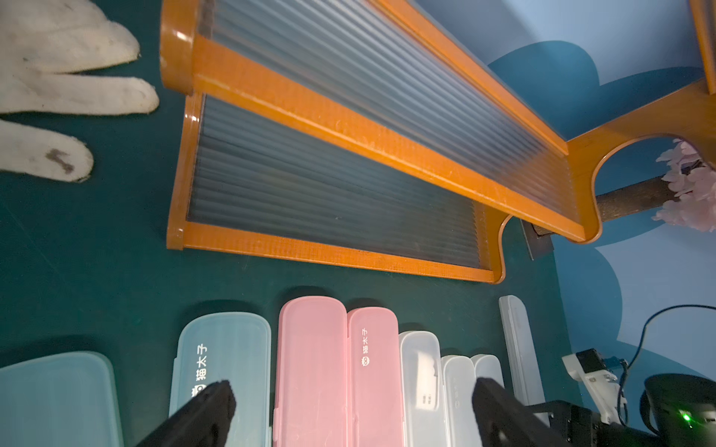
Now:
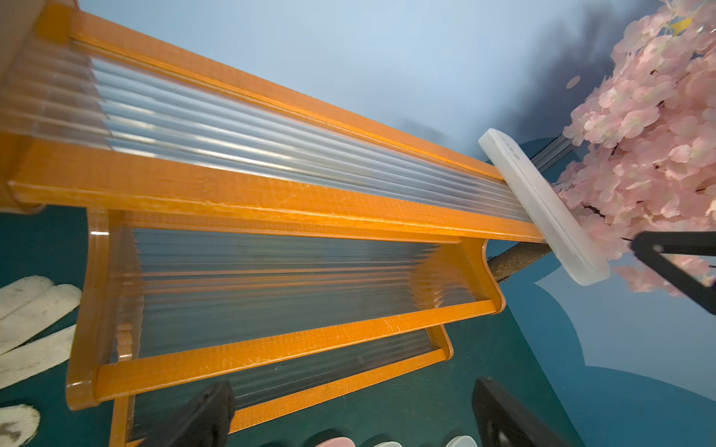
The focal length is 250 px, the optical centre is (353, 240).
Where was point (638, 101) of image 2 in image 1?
out of view
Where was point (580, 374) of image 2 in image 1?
[608, 346]
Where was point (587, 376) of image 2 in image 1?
[615, 350]
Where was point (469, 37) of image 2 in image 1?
out of view
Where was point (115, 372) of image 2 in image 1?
[215, 57]
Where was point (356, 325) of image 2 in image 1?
[469, 175]
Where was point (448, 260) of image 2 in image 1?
[553, 169]
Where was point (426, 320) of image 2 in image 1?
[528, 212]
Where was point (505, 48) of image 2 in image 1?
out of view
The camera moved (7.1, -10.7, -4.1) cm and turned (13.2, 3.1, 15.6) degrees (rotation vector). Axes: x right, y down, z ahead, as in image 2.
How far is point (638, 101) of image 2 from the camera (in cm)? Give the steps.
Match in image 1: out of view, so can't triangulate
Estimated depth ≈ 34.4 cm
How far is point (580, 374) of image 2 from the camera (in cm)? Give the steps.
Match in image 1: (608, 346)
Lens distortion: small, but non-square pixels can throw off triangulation
Estimated depth ≈ 60.8 cm
